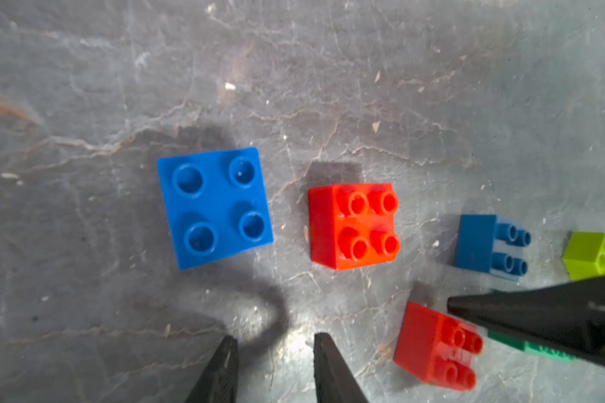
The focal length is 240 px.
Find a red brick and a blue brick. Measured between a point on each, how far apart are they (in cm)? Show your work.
Red brick: at (355, 226), depth ≈ 9.7 cm
Blue brick: at (215, 207), depth ≈ 7.5 cm
Gap in the image plane ≈ 5.1 cm
Depth gap = 9.7 − 7.5 = 2.2 cm
Straight-line distance = √(gap in the image plane² + depth gap²) = √(5.1² + 2.2²) = 5.6 cm
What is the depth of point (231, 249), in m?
0.076
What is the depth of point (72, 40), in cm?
7.8
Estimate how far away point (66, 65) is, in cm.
7.7
